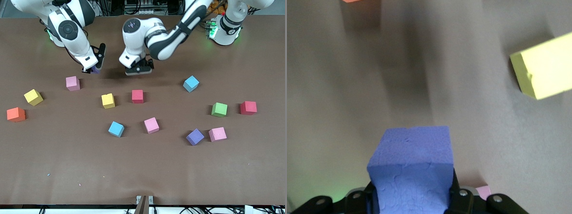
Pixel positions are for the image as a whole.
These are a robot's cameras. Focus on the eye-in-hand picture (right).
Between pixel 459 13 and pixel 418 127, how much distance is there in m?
0.190

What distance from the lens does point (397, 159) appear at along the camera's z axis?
0.116m

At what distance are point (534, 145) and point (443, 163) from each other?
23.5 cm

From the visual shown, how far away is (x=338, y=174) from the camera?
36.2 cm

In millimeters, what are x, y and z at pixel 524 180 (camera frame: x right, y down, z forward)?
(153, 119, 301)

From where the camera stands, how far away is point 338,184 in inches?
14.46

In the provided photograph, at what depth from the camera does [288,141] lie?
363mm

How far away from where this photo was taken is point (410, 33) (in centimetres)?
28.4

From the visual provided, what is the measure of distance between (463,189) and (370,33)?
0.886ft

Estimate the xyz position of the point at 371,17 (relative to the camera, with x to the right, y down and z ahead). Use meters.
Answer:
(-0.089, -0.140, 0.289)

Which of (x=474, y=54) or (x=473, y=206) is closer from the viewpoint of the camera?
(x=473, y=206)

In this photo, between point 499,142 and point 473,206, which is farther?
point 499,142

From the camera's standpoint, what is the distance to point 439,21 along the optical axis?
0.273 metres

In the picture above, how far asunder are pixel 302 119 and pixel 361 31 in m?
0.200

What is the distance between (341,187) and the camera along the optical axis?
36.8 centimetres

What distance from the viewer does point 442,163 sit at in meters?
0.111

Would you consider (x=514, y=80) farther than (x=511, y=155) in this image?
No
